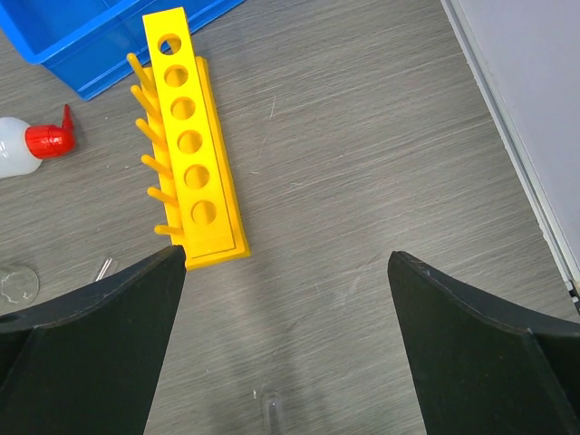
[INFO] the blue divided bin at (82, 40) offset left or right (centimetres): 19.4 left
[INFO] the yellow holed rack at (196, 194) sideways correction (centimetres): 7.7 left
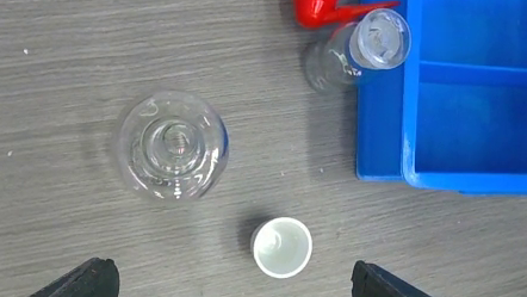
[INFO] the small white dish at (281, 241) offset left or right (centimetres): 3.3 right
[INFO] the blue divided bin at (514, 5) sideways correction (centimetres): 24.8 right
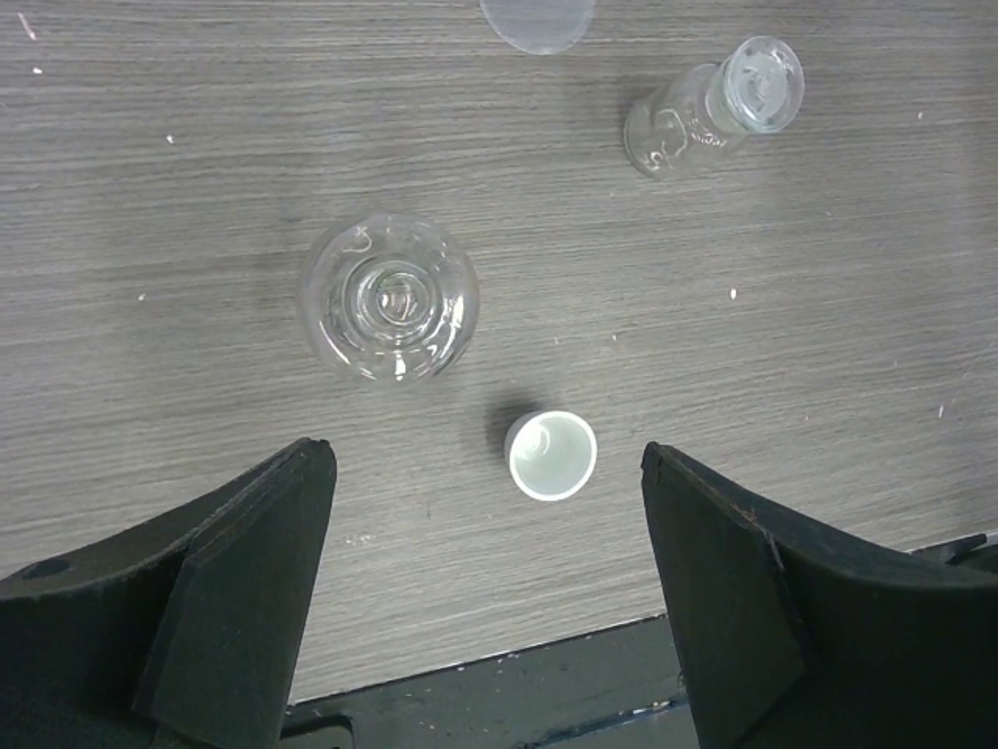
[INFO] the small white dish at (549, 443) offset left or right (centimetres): 2.9 right
